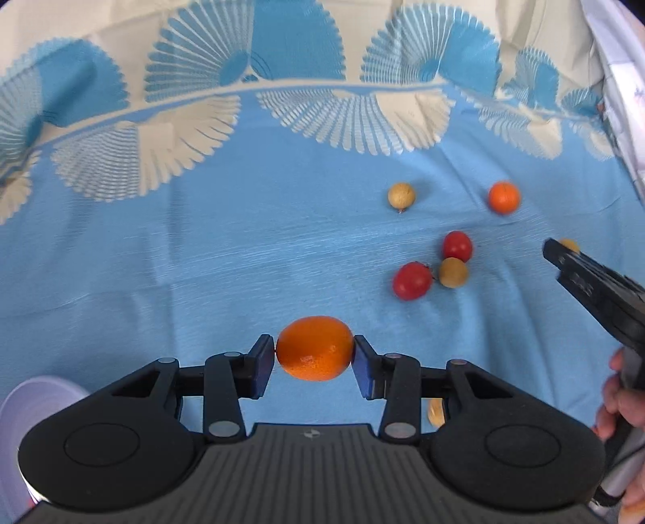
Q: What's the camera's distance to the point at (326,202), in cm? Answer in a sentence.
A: Relative to the camera, the point at (326,202) sits at a depth of 27.2 cm.
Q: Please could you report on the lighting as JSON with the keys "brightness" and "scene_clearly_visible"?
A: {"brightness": "well lit", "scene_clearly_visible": true}
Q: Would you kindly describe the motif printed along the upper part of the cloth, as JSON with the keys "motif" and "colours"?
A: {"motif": "fan or shell shapes", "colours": ["blue", "cream"]}
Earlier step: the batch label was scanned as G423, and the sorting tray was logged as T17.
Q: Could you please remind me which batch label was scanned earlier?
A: Batch label G423
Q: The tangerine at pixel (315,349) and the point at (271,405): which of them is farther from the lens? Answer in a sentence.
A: Ranking the tangerine at pixel (315,349) and the point at (271,405) by depth, the farther comes out as the point at (271,405).
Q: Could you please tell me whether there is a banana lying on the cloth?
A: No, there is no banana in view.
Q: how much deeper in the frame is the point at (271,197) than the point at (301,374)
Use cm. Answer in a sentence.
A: Depth-wise, the point at (271,197) exceeds the point at (301,374) by 14.3 cm.
